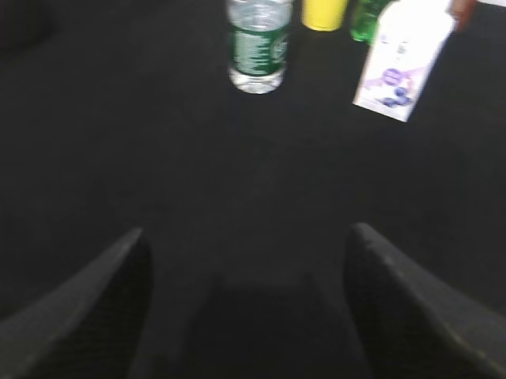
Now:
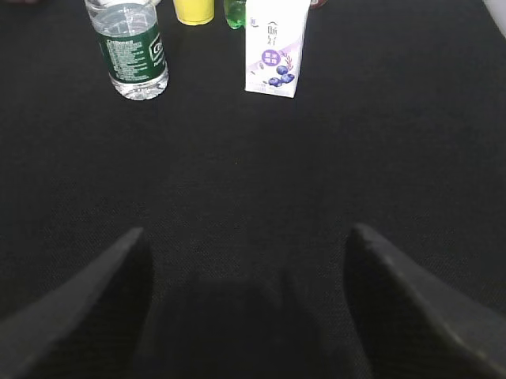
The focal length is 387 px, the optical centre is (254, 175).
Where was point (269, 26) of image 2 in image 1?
[401, 45]
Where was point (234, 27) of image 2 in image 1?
[357, 39]
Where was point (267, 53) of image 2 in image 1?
[390, 71]
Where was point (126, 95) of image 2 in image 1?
[239, 85]
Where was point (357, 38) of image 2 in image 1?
[490, 74]
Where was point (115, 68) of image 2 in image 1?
[237, 58]
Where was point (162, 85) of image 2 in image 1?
[275, 83]
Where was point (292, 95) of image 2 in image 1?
[404, 119]
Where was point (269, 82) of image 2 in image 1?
[383, 101]
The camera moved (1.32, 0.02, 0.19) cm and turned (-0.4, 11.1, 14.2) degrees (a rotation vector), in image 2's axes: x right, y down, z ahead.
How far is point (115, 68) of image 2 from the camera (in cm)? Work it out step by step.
Same point in image 1: (237, 58)
Lens distortion: small
With the camera's turn undone = (237, 58) rotated by (0.4, -11.1, -14.2) degrees = (131, 68)
Shift in x = 131 - 115 = 16 px
Pixels from centre = 131 - 254 = -123 px
Depth = (focal length × move right - pixels from centre × move ahead) / shift = (387 × 1.32 - (-123) × 0.19) / 16 = (510.84 - (-23.37)) / 16 = 534.21 / 16 = 33.4 cm
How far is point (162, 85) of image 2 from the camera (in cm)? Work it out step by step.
Same point in image 1: (275, 83)
Lens distortion: small
With the camera's turn undone = (275, 83) rotated by (0.4, -11.1, -14.2) degrees = (176, 86)
Shift in x = 176 - 162 = 14 px
Pixels from centre = 176 - 254 = -78 px
Depth = (focal length × move right - pixels from centre × move ahead) / shift = (387 × 1.32 - (-78) × 0.19) / 14 = (510.84 - (-14.82)) / 14 = 525.66 / 14 = 37.5 cm
